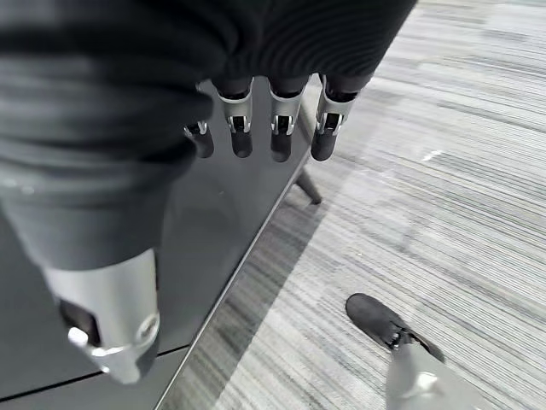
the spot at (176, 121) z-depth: 63 mm.
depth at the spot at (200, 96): 69 mm.
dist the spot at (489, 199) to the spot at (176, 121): 630 mm.
